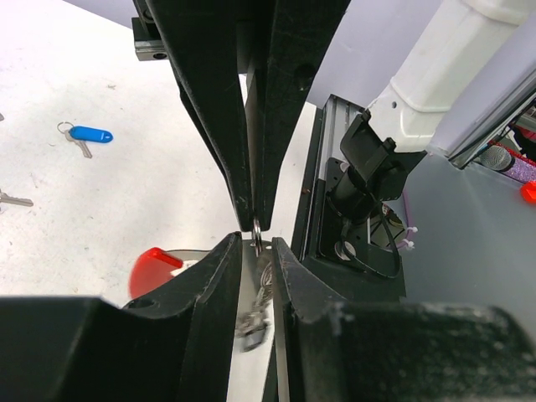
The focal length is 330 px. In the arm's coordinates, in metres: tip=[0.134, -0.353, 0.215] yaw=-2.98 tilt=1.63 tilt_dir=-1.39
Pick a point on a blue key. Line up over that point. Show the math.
Blue key: pixel (80, 133)
Going straight down, the gripper lands at: (189, 370)
Gap right in the picture ≈ -0.185 m
Gap up in the picture ≈ 0.252 m
Picture right, in the arm's axes = (cos(yaw), sin(yaw)) = (cos(-2.98), sin(-2.98)) = (-0.987, -0.161)
Picture up, in the arm's axes = (-sin(yaw), cos(yaw)) = (0.161, -0.987)
Move = gap right × picture right + gap up × picture up = -0.185 × (-0.987, -0.161) + 0.252 × (0.161, -0.987) = (0.223, -0.219) m
Target = tip + move = (0.134, -0.353) + (0.223, -0.219) = (0.357, -0.572) m
Length of the move = √(0.223² + (-0.219)²) = 0.313 m
Lined up to begin with (within 0.02 m)? 0.313 ≥ 0.02, so no
